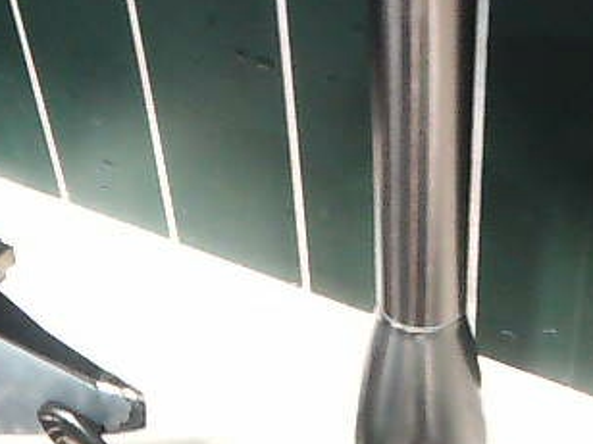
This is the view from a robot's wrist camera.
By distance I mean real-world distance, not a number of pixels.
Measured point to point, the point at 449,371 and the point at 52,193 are 26.1 centimeters apart.
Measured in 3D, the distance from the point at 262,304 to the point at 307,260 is 3.5 centimeters.
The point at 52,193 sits 44.3 centimeters from the camera.
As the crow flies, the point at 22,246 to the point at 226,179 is 15.7 centimeters.
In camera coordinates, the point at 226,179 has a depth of 36.2 centimeters.
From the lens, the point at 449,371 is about 25.2 centimeters away.
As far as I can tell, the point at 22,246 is 46.2 centimeters from the camera.
